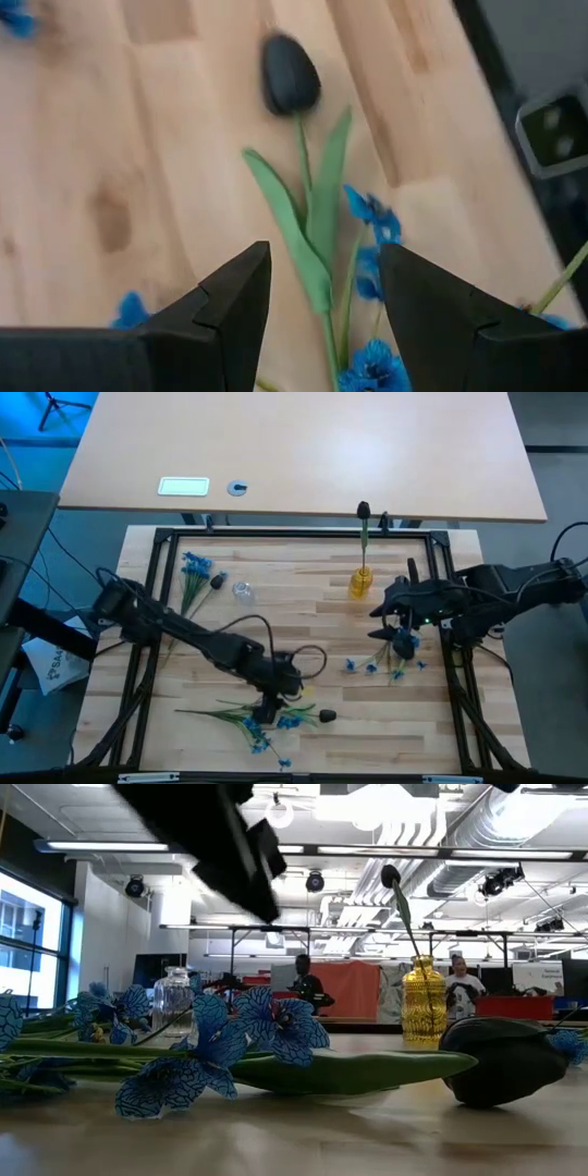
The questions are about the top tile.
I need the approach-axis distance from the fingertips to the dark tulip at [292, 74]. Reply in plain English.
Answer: For the fingertips to be even with the dark tulip at [292, 74], the arm must advance 11.1 centimetres.
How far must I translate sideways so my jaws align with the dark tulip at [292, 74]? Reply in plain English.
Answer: With respect to the gripper tips, the lateral displacement of the dark tulip at [292, 74] is 1.3 centimetres to the left.
